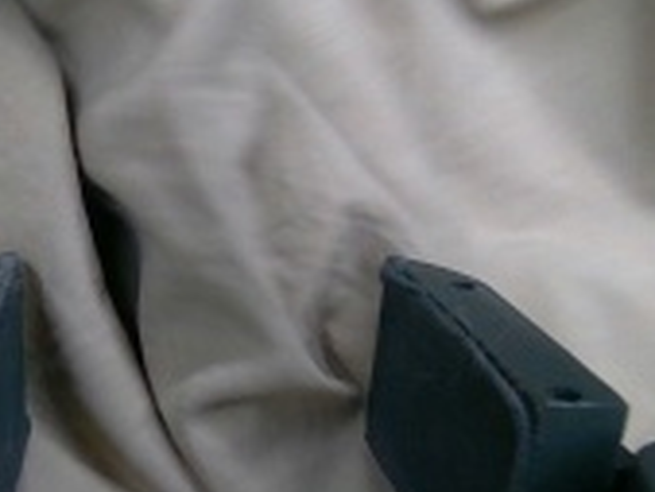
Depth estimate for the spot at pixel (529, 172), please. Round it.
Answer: roughly 15 centimetres
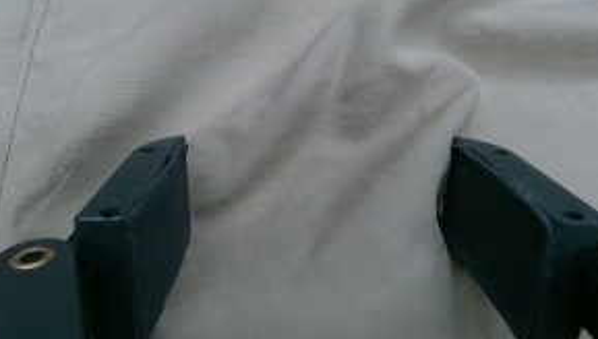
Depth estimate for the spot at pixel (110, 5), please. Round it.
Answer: roughly 13 centimetres
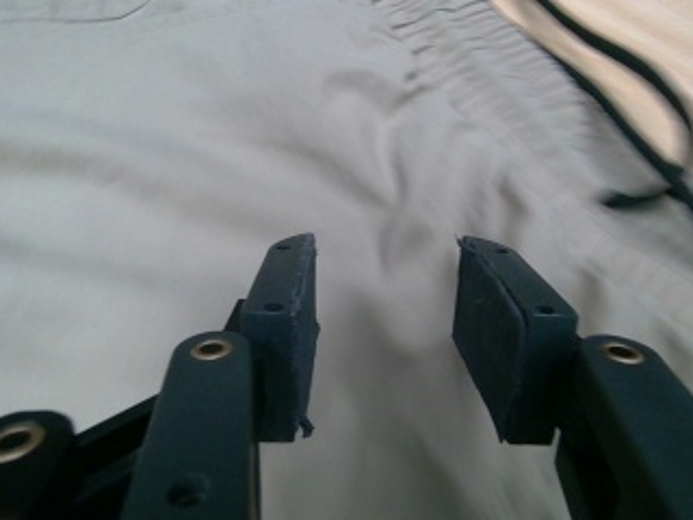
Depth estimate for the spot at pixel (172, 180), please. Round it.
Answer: roughly 16 centimetres
